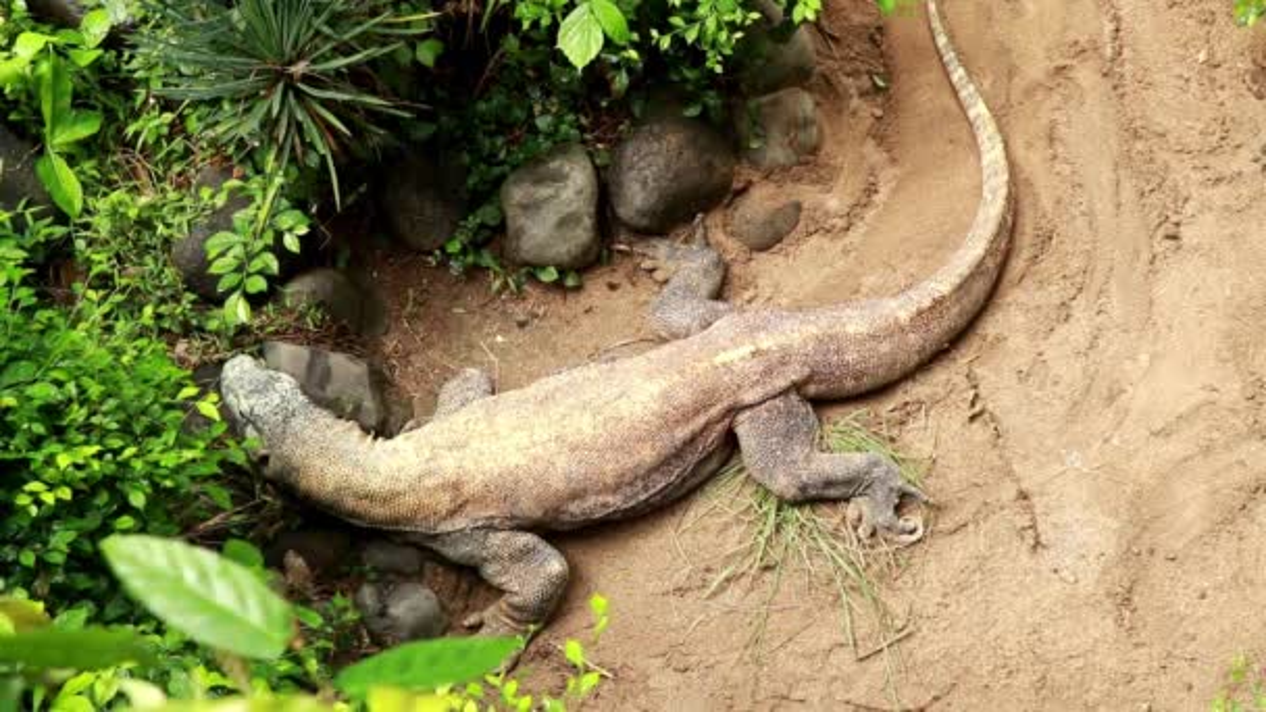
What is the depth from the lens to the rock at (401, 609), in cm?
471.5
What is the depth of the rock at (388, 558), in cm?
487.5
